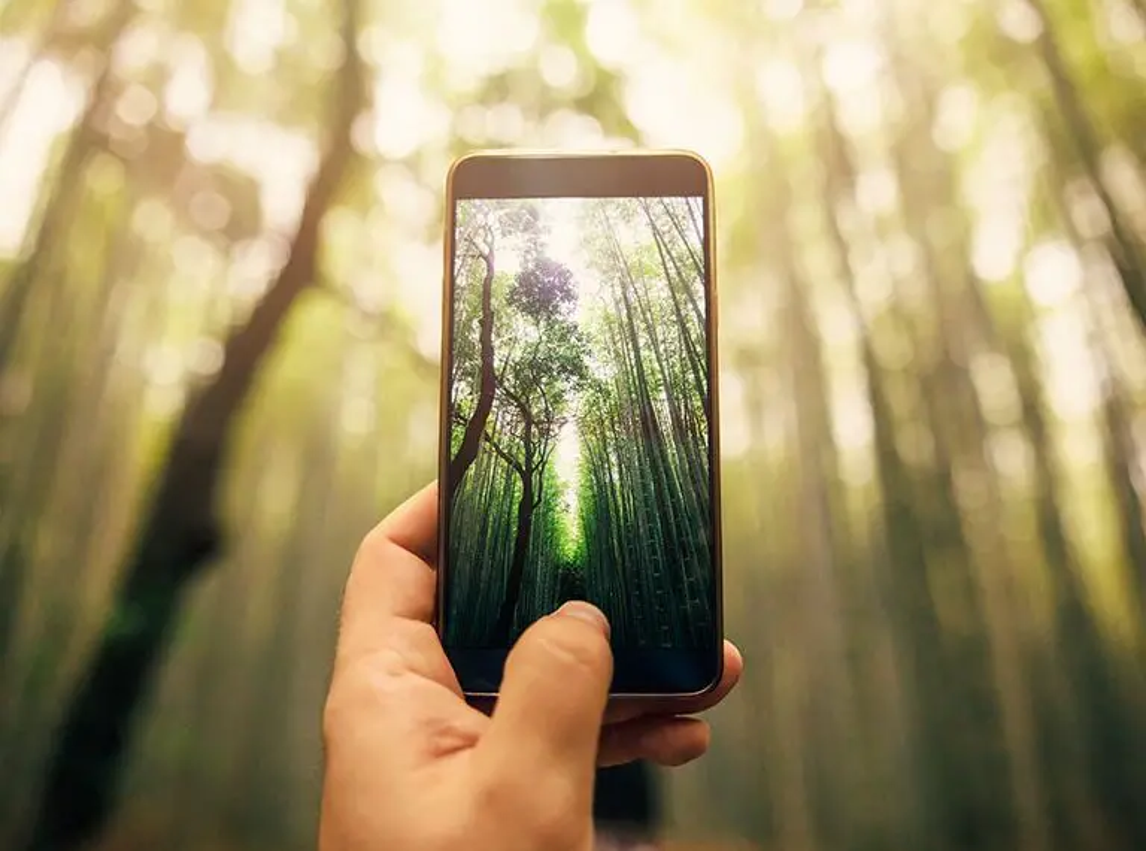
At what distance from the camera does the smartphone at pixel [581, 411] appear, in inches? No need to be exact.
13 inches
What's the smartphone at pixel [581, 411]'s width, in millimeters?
76 millimeters
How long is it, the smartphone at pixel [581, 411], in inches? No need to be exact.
6 inches
